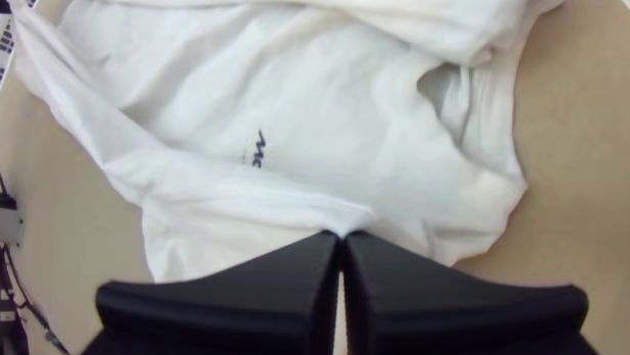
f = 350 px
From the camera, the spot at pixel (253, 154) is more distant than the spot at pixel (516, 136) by 44 millimetres.
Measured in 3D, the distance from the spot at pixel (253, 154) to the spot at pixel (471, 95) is 152 millimetres.
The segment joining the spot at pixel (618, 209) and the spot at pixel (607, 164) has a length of 32 millimetres.
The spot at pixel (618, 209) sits 165 millimetres from the camera.
